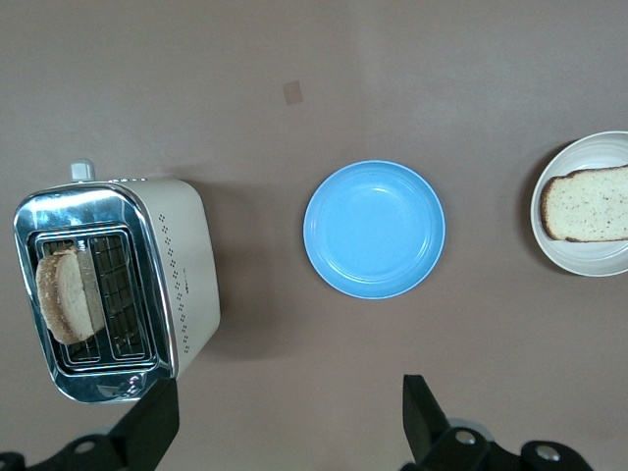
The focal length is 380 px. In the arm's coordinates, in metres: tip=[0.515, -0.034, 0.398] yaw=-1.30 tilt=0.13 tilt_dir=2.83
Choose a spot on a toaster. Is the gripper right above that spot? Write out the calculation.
Toaster: at (140, 230)
Spot straight below the gripper: (329, 229)
Error right in the image ≈ -0.189 m
Error up in the image ≈ 0.031 m
Image right, in the arm's axes = (cos(yaw), sin(yaw)) = (cos(-1.30), sin(-1.30)) = (0.267, -0.964)
Image up, in the arm's axes = (-sin(yaw), cos(yaw)) = (0.964, 0.267)
Move = error right × image right + error up × image up = -0.189 × (0.267, -0.964) + 0.031 × (0.964, 0.267) = (-0.021, 0.190) m
Target = tip + move = (0.515, -0.034) + (-0.021, 0.190) = (0.494, 0.156) m
Length of the move = √((-0.021)² + 0.190²) = 0.191 m
Lined up (within 0.02 m)? 0.191 ≥ 0.02, so no
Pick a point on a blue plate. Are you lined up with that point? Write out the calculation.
Blue plate: at (374, 226)
Spot straight below the gripper: (329, 229)
Error right in the image ≈ 0.064 m
Error up in the image ≈ 0.004 m
Image right, in the arm's axes = (cos(yaw), sin(yaw)) = (cos(-1.30), sin(-1.30)) = (0.267, -0.964)
Image up, in the arm's axes = (-sin(yaw), cos(yaw)) = (0.964, 0.267)
Move = error right × image right + error up × image up = 0.064 × (0.267, -0.964) + 0.004 × (0.964, 0.267) = (0.021, -0.061) m
Target = tip + move = (0.515, -0.034) + (0.021, -0.061) = (0.536, -0.095) m
Length of the move = √(0.021² + (-0.061)²) = 0.065 m
Lined up (within 0.02 m)? 0.065 ≥ 0.02, so no
